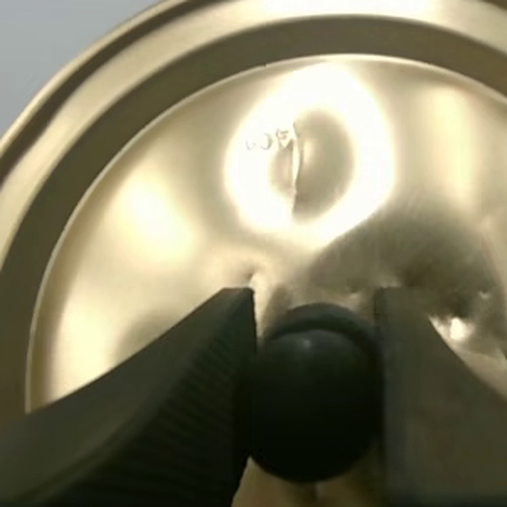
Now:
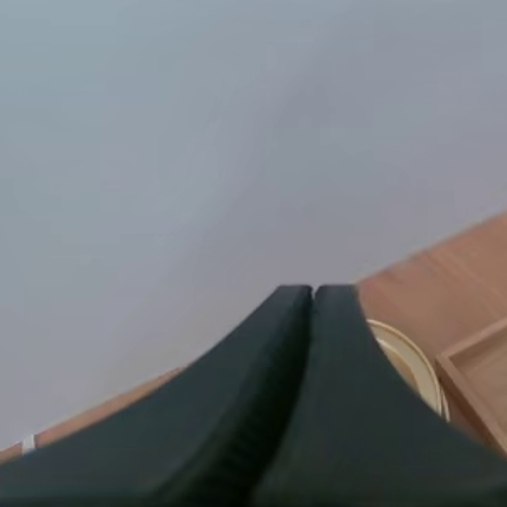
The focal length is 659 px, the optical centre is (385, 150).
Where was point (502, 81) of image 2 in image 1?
out of view
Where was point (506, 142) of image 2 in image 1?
out of view
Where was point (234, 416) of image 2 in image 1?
on the gripper
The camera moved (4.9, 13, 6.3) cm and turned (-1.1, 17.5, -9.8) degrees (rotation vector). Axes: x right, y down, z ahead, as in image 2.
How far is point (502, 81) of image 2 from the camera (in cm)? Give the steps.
In image 1: out of view, so can't triangulate
Depth by eye ≈ 61.0 cm
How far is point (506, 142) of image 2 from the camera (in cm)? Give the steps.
In image 1: out of view, so can't triangulate
Depth by eye ≈ 64.3 cm
